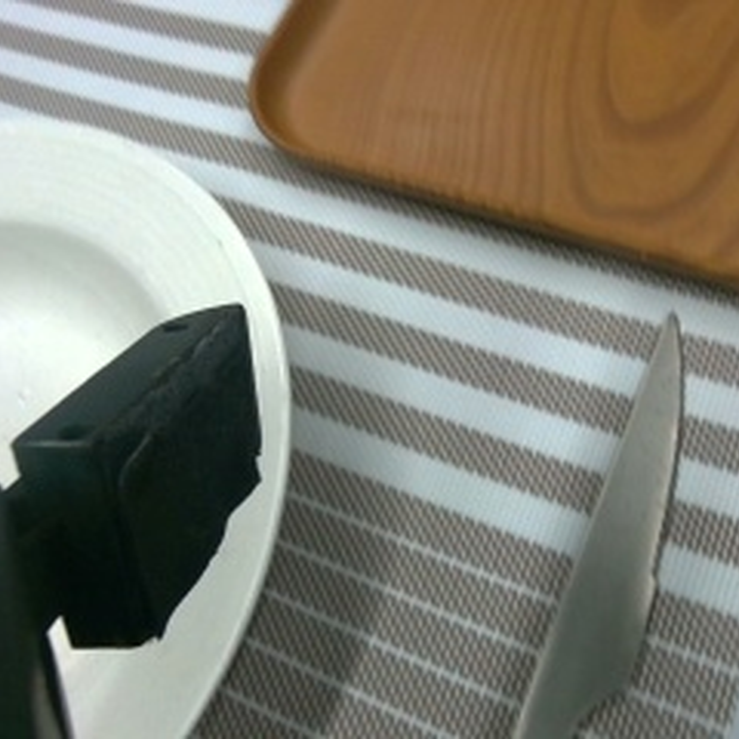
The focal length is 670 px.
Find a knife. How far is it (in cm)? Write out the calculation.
Location: (598, 623)
Edges: (591, 525), (658, 549)
Apparent span = √((658 − 591)² + (549 − 525)²) = 71 px
Real span ≈ 1.7 cm
Depth = focal length × real span ÷ apparent span = 670 × 1.7 ÷ 71 = 16.0 cm
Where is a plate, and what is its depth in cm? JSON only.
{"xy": [23, 238], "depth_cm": 19.6}
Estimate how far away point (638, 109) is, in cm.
20.7
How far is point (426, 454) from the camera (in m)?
0.182
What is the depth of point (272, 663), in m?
0.169
